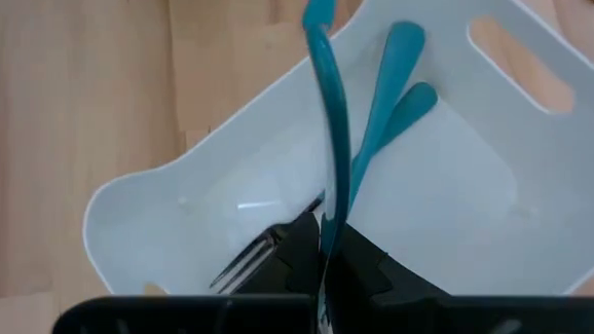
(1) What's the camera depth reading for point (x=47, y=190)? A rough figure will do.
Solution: 22 cm
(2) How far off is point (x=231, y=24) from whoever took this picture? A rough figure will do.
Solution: 23 cm
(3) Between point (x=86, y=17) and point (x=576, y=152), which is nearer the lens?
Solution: point (x=576, y=152)
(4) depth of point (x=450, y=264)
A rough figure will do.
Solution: 19 cm
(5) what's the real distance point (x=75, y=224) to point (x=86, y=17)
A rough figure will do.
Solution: 15 cm
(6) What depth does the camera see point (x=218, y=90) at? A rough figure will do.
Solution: 22 cm
